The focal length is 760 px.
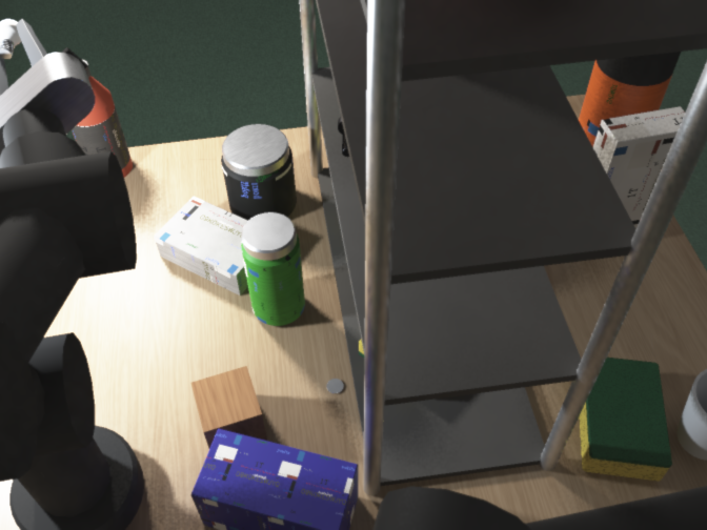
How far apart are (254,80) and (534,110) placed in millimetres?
2147

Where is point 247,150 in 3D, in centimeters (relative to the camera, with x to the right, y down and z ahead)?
(-12.5, -13.5, 89.2)

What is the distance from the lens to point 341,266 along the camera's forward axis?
35.41 inches

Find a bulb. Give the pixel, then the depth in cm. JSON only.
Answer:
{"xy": [7, 38], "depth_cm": 73.5}

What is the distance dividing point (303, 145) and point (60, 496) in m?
0.57

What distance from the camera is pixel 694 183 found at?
7.450 feet

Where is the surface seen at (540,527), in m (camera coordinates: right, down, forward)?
(0.084, 0.118, 0.343)

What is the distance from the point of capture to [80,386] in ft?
1.95

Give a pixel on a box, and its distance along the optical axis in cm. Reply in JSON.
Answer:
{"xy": [273, 487], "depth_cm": 65.8}

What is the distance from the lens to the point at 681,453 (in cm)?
75.7

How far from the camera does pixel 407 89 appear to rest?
0.60 m

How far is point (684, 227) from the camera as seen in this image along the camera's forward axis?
7.086ft

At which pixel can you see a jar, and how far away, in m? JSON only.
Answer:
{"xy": [259, 171], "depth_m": 0.879}

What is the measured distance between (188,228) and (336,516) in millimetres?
408

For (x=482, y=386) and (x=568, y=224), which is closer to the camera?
(x=568, y=224)

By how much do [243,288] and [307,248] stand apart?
0.10 m

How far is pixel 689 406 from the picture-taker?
0.72 m

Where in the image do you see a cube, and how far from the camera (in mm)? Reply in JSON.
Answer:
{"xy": [228, 405], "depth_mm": 728}

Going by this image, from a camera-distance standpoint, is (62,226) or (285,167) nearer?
(62,226)

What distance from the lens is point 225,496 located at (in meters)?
0.65
